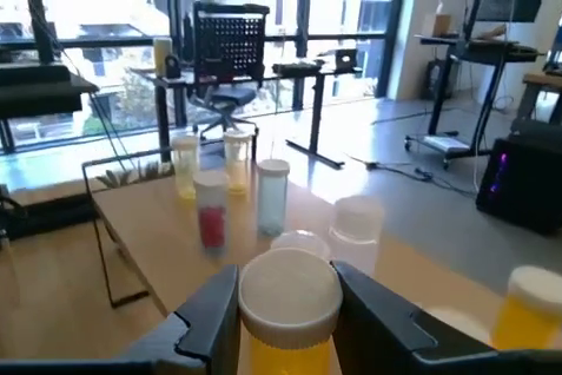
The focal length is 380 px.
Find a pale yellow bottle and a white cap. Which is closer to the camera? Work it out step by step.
Pale yellow bottle: pixel (542, 301), depth ≈ 16.6 cm
White cap: pixel (291, 290), depth ≈ 9.0 cm
Comparison: 9.0 < 16.6
Closer to the camera: white cap
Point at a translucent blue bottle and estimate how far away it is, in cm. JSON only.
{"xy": [272, 166], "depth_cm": 29.5}
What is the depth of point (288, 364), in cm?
9.2
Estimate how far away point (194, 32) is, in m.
2.170
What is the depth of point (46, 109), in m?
0.888
